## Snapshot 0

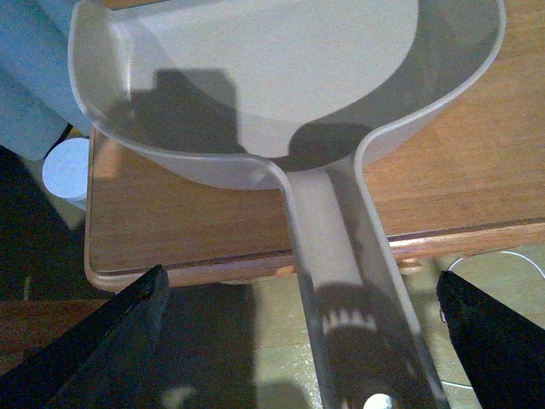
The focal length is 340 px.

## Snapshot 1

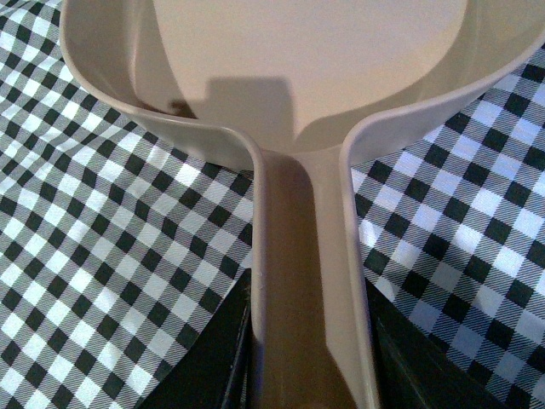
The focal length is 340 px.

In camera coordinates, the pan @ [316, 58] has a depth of 18.0 centimeters.
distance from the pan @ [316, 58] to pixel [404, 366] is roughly 15.7 centimeters
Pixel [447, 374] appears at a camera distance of 6.5 centimeters.
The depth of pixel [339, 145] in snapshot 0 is 19.9 centimeters.
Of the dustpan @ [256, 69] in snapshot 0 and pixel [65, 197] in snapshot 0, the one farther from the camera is pixel [65, 197] in snapshot 0.
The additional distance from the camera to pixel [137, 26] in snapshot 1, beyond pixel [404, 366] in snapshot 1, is 12.5 centimeters.
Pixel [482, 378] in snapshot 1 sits 14.0 centimeters from the camera.
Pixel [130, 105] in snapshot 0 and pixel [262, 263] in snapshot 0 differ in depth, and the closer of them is pixel [262, 263] in snapshot 0.
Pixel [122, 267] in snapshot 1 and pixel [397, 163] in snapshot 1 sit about 15.3 centimeters from each other.
